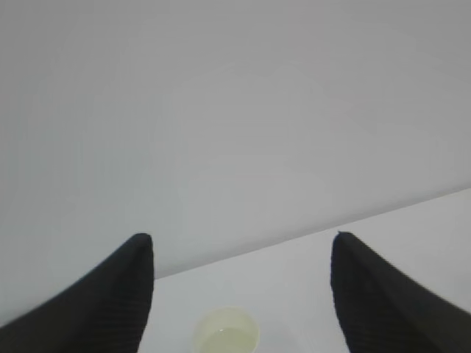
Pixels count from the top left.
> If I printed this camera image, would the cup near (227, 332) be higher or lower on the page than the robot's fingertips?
lower
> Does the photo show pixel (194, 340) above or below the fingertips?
below
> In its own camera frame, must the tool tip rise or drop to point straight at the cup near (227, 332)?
down
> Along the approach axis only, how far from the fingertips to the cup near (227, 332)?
200 mm
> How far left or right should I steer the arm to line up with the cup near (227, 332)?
13 mm to the left
